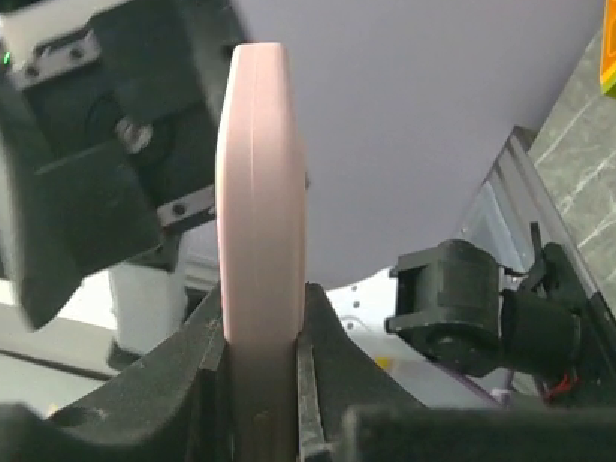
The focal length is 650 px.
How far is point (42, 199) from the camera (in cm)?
25.3
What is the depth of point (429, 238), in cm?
82.5
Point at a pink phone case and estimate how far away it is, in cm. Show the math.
Location: (260, 205)
Edges: (222, 309), (302, 307)
Apparent size = √((302 - 222)² + (309 - 307)²) = 80 px
True size ≈ 1.2 cm
Depth = focal length × true size / apparent size = 650 × 1.2 / 80 = 9.8 cm
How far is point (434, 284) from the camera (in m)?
0.476
